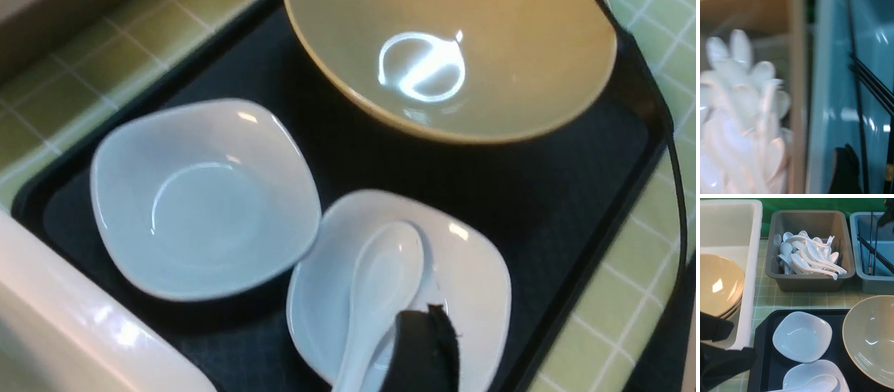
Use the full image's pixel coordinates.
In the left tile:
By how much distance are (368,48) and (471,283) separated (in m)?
0.196

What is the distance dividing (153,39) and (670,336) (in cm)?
49.2

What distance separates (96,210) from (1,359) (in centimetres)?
9.2

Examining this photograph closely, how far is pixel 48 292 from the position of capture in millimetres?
228

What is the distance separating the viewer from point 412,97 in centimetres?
47.6

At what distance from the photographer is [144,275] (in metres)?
0.358

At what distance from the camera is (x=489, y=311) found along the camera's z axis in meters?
0.380

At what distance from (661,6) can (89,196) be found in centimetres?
50.5

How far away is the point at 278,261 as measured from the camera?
14.59 inches

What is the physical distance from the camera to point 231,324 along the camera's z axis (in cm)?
37.5

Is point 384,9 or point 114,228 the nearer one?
point 114,228

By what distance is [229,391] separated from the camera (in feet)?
1.168

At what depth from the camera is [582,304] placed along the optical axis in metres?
0.426

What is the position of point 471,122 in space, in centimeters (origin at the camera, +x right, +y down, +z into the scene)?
(8.7, -5.2, 45.7)

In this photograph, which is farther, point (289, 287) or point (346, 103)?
point (346, 103)

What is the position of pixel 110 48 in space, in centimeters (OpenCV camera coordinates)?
(-17.0, -10.5, 46.2)
